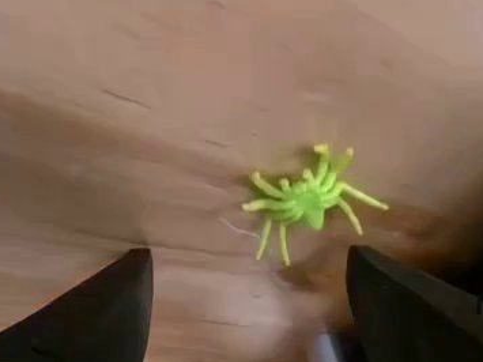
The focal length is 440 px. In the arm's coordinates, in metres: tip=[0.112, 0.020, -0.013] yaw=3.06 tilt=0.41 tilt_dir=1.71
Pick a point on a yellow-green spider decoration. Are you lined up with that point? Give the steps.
Yellow-green spider decoration: at (304, 203)
Spot straight below the gripper: (255, 257)
Offset right in the picture ≈ 0.009 m
Offset up in the picture ≈ 0.020 m
Picture right, in the arm's axes = (cos(yaw), sin(yaw)) = (cos(3.06), sin(3.06)) = (-0.997, 0.082)
Picture up, in the arm's axes = (-sin(yaw), cos(yaw)) = (-0.082, -0.997)
Move = offset right * picture right + offset up * picture up = 0.009 * (-0.997, 0.082) + 0.020 * (-0.082, -0.997) = (-0.011, -0.019) m
Goal = tip + move = (0.112, 0.020) + (-0.011, -0.019) = (0.101, 0.001) m
Length of the move = sqrt((-0.011)^2 + (-0.019)^2) = 0.022 m
Lined up (within 0.02 m)? 0.022 >= 0.02, so no
